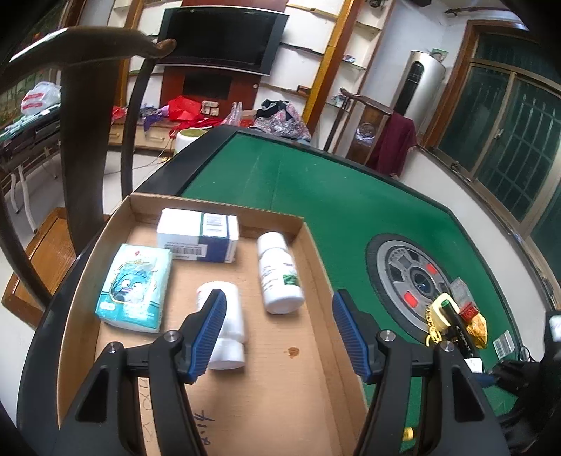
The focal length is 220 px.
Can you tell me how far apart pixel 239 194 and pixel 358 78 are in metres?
2.047

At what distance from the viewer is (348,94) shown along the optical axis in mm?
1005

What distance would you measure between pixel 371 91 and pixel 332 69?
16.75 inches

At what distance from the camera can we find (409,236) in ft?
1.273

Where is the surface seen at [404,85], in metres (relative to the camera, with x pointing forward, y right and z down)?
(1.313, 1.095, -1.321)

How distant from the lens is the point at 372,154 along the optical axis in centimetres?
117.6

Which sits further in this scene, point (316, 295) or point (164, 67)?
point (164, 67)

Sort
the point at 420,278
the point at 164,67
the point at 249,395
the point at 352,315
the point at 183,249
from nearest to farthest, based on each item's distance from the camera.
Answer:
the point at 352,315, the point at 249,395, the point at 183,249, the point at 420,278, the point at 164,67

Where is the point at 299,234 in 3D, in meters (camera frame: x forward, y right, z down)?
(0.250, 0.022, -0.001)

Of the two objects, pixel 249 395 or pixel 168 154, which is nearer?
pixel 249 395

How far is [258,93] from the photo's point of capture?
1.782 m

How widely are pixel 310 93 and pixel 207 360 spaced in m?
2.198

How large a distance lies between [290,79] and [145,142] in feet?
4.958

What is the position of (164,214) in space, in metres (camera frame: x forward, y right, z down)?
(0.181, -0.108, -0.020)

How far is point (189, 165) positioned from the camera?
331 millimetres

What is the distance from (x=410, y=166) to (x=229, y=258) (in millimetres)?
2249

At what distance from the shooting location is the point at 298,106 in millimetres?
1860

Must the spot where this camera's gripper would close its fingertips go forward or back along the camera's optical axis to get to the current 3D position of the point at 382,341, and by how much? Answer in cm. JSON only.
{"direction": "back", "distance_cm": 6.2}

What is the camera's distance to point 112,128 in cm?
150.0

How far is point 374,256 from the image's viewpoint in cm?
30.2

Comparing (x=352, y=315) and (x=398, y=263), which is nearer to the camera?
(x=352, y=315)

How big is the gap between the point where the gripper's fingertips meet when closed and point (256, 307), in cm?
6.5

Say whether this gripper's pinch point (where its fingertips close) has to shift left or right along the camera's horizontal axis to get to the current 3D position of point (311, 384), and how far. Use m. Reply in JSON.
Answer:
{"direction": "right", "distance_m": 0.026}

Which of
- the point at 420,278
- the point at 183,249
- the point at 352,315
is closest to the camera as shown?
the point at 352,315

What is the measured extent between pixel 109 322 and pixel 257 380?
0.123 metres

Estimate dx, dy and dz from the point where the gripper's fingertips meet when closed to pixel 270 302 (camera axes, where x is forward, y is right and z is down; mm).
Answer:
(43, -8, 21)

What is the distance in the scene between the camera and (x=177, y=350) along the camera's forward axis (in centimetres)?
6.6
